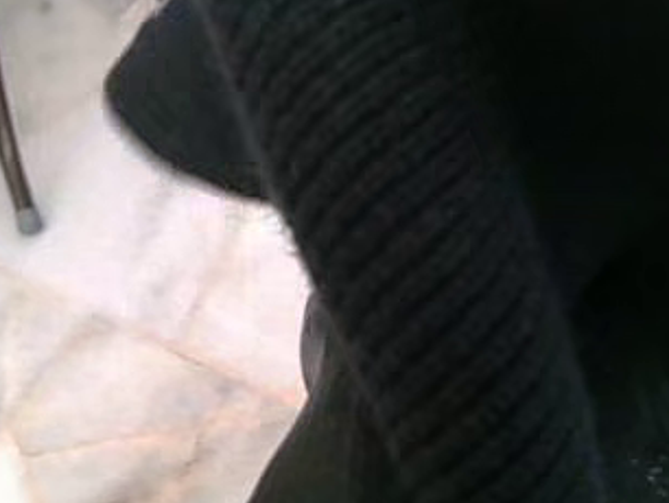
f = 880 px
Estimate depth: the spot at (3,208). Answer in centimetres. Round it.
97 centimetres.
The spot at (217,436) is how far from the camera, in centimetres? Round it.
82 centimetres.
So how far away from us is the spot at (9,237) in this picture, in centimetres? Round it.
95 centimetres.
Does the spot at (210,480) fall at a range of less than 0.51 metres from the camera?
No.
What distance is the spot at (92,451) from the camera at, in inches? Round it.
33 inches.
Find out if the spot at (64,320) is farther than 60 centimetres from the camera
Yes.
